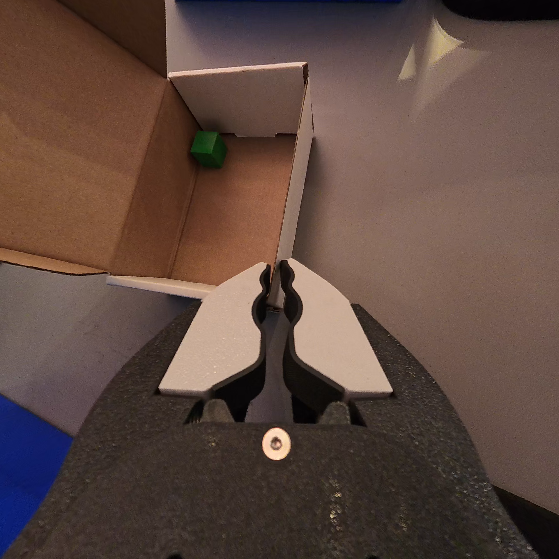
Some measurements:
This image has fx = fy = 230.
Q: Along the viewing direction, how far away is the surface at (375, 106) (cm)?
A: ~19.2cm
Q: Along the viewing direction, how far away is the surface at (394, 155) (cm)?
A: ~18.0cm
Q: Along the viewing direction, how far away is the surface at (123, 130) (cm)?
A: ~15.1cm
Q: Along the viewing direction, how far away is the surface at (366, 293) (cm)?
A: ~16.3cm
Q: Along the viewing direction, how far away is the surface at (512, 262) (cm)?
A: ~14.7cm
